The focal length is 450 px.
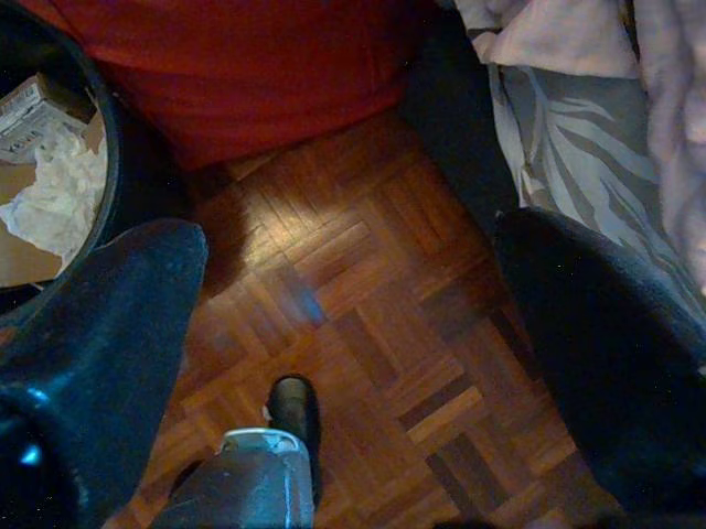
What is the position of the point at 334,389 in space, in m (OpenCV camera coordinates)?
(-0.026, 0.189, 0.641)

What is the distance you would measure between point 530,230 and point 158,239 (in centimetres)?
7.1

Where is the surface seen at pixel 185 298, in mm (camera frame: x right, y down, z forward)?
(-34, 8, 89)

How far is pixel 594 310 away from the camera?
71mm

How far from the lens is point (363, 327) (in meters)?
0.641

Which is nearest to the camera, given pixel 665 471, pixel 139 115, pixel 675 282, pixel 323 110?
pixel 665 471

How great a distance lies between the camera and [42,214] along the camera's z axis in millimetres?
470

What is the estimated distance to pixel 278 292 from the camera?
0.641 metres

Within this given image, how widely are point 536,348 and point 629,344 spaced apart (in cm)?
2.5

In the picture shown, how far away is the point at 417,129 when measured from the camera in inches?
23.69

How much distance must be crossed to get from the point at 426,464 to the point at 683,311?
65.3 centimetres

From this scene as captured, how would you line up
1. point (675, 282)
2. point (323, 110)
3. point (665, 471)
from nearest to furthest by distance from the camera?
point (665, 471) → point (675, 282) → point (323, 110)

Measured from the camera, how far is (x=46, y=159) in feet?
1.614

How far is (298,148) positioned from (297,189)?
59 millimetres

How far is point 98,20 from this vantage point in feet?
1.133

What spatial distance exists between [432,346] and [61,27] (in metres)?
0.549

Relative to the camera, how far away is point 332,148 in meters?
0.638

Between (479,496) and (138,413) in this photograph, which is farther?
(479,496)

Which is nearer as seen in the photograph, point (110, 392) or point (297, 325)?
point (110, 392)

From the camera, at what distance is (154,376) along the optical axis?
75 mm

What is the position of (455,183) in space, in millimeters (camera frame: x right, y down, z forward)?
(139, -102, 601)

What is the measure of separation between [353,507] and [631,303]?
2.238 feet

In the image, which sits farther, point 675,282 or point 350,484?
point 350,484
